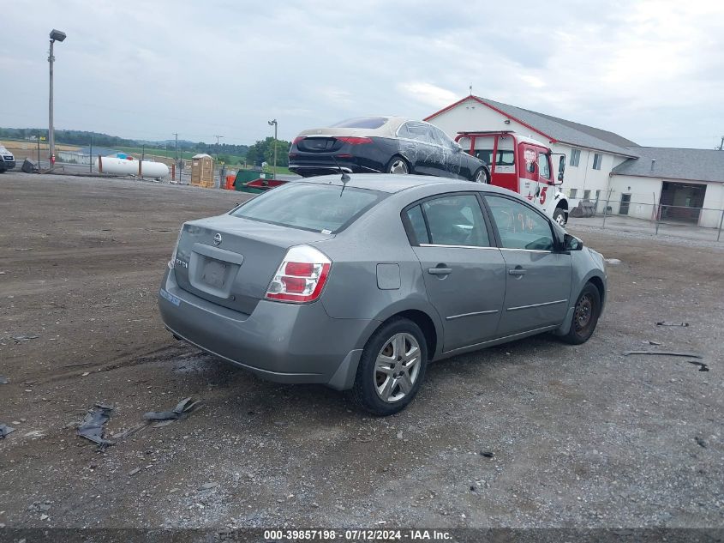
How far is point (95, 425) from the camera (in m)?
3.770
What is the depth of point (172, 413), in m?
3.969
